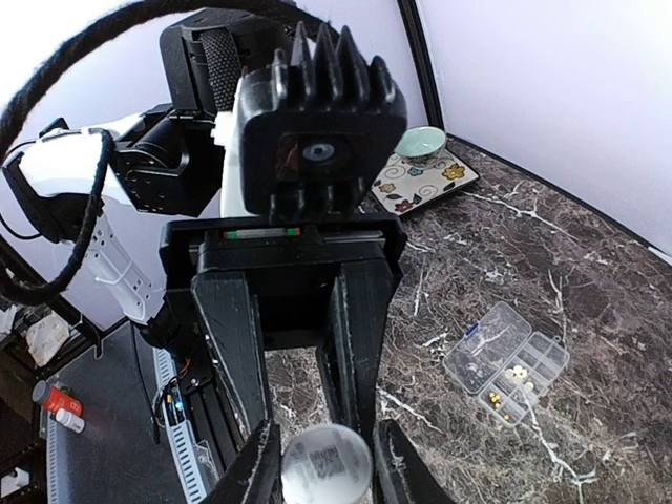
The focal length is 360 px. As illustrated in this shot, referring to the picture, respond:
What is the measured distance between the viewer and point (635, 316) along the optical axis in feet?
1.258

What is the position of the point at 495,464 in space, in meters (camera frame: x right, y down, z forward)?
(0.201, 0.252, 0.346)

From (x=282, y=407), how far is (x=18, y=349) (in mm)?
921

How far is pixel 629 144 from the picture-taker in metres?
0.414

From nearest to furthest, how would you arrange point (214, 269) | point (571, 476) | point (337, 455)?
1. point (337, 455)
2. point (214, 269)
3. point (571, 476)

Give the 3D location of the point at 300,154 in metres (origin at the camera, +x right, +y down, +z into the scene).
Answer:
(-0.006, -0.022, 0.080)

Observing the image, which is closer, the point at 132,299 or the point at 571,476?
the point at 571,476

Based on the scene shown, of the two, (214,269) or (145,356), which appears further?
(145,356)

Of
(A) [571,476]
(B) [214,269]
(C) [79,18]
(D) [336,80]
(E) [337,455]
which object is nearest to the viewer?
(D) [336,80]

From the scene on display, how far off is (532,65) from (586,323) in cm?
44.6

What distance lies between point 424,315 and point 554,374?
21.4 cm

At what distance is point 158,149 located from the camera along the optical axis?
0.649 feet

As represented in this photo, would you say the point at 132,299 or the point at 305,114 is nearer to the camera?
the point at 305,114

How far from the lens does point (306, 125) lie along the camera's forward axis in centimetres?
6.9

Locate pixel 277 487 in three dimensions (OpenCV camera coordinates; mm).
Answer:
(-12, 58, 75)

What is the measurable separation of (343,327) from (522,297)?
46.4 cm

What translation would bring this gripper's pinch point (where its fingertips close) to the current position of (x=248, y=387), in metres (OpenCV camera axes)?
(-0.025, -0.009, 0.013)

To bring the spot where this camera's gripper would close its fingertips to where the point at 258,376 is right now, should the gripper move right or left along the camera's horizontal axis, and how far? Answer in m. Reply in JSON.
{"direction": "left", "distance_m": 0.022}

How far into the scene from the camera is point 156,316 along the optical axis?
51.9 centimetres

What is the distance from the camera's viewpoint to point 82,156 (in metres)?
0.237

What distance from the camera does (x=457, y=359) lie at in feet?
1.507

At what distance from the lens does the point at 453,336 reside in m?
0.487

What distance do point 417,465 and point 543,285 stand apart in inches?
20.46

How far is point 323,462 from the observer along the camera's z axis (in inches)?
3.28

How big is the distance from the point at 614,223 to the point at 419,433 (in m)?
0.494

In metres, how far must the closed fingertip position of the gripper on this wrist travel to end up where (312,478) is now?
0.015

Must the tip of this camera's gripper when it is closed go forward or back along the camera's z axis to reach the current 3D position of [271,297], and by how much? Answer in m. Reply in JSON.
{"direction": "forward", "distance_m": 0.051}
